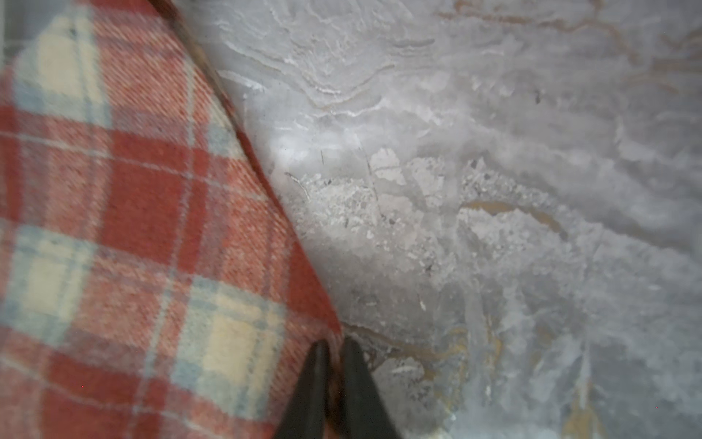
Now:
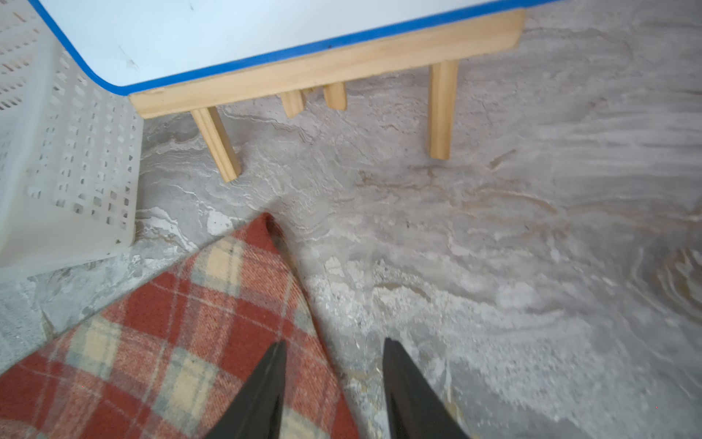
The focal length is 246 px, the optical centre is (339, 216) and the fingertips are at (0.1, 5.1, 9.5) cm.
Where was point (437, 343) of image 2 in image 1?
[571, 312]
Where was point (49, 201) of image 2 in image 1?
out of view
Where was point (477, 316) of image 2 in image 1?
[653, 271]
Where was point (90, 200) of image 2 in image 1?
out of view
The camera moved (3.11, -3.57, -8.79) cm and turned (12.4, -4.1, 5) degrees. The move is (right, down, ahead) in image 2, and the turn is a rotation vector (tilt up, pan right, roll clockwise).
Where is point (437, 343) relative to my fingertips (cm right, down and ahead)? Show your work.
Same point in image 1: (571, 312)
Lens distortion: small
Corrected for the turn = (571, 312) rotated by (-12.4, 4.1, -5) degrees = (649, 365)
Parallax in x = 649 - 437 = 212 px
Pixels from centre = 649 - 339 = 310 px
Depth = (focal length * move right - pixels from centre * move ahead) / parallax = (246 * 3.11 - 310 * (-8.79)) / 212 = (765.06 - (-2724.9)) / 212 = 3489.96 / 212 = 16.5 cm
Right of the camera ~ 6.6 cm
Down from the camera ~ 7.9 cm
From the fingertips = (right, down, depth) - fingertips = (6.6, 7.9, 16.5) - (0.1, 5.1, 9.5) = (6.5, 2.8, 7.0) cm
Between the fingers? no
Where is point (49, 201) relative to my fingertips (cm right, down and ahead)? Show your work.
Same point in image 1: out of view, so can't triangulate
Depth ~ 14.9 cm
Right of the camera = (x - centre x) * depth / focal length = (49 - 339) * 14.9 / 246 = -17.6 cm
Down from the camera = (y - centre y) * depth / focal length = (201 - 216) * 14.9 / 246 = -0.9 cm
From the fingertips = (right, down, depth) - fingertips = (-17.6, -0.9, 14.9) - (0.1, 5.1, 9.5) = (-17.7, -6.0, 5.4) cm
Between the fingers? no
